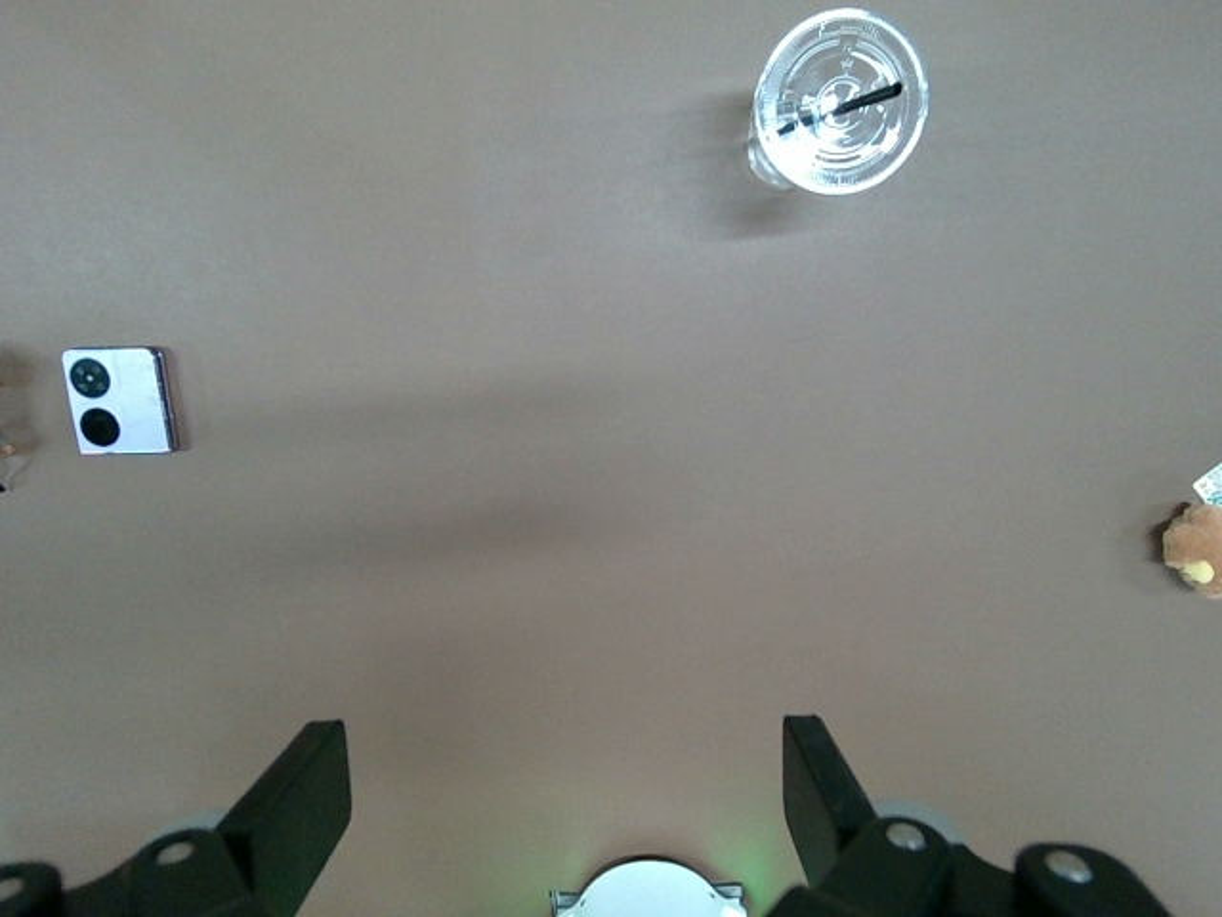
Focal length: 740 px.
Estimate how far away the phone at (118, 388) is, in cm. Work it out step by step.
Physical span ≈ 8.6 cm
Endpoints: (112, 348), (128, 454)
Apparent span = √((128 - 112)² + (454 - 348)²) = 107 px
Depth = focal length × physical span / apparent span = 740 × 8.6 / 107 = 59.5 cm
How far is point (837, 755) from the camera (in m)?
0.13
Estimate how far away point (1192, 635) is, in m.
0.65
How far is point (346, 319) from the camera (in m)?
0.59
